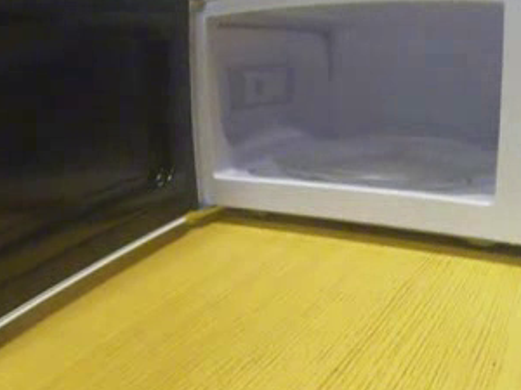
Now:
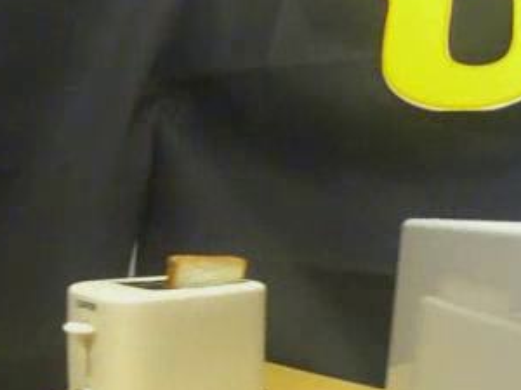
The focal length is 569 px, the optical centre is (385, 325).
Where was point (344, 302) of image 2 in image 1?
hidden
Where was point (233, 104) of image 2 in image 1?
out of view
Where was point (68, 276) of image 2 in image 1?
out of view
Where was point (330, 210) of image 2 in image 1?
hidden
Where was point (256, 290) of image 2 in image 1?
hidden
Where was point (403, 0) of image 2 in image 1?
out of view
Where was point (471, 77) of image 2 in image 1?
out of view
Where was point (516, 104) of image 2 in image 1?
out of view
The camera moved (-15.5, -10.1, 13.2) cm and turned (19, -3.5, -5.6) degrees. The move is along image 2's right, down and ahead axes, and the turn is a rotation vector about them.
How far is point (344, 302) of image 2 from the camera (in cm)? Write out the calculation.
Same point in image 1: hidden, so can't triangulate
Depth ≈ 77.9 cm
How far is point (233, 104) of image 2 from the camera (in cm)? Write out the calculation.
Same point in image 1: out of view, so can't triangulate
Depth ≈ 83.9 cm
